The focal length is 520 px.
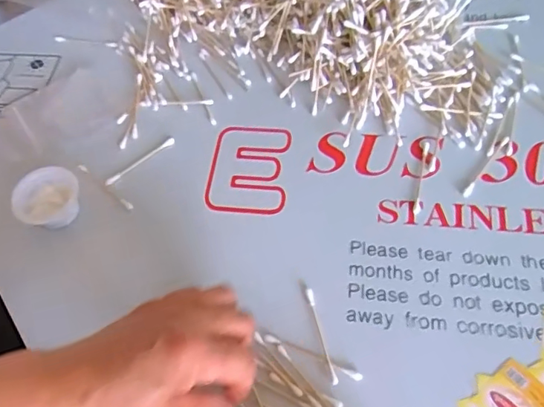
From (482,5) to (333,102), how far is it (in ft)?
0.691

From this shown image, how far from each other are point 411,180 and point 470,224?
0.060 meters

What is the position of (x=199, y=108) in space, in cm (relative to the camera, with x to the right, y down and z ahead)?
(-7.0, -9.2, 49.7)

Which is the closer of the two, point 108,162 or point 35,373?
point 35,373

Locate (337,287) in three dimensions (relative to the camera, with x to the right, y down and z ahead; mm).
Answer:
(50, 65, 395)

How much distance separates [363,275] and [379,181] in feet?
0.295

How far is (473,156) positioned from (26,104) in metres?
0.426

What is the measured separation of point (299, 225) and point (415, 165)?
11.5 centimetres

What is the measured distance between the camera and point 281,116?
19.14 inches

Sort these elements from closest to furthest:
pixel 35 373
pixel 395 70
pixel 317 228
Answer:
pixel 35 373 < pixel 317 228 < pixel 395 70

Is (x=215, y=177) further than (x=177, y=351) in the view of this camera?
Yes

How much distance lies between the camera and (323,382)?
35.6 centimetres

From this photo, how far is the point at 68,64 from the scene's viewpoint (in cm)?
54.2

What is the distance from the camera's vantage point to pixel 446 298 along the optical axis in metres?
0.385

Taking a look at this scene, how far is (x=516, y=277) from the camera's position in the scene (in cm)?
38.8

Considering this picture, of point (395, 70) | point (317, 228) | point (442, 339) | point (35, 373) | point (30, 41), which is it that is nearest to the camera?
point (35, 373)

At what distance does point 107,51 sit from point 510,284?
0.448 m

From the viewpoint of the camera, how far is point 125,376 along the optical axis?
0.905 ft

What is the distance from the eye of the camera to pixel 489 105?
46.5cm

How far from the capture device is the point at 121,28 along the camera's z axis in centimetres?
55.9

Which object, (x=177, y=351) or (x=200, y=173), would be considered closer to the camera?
(x=177, y=351)

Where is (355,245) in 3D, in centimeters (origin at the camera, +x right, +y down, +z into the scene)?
(6.7, 3.4, 41.1)

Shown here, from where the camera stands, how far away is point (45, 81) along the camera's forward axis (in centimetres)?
53.2
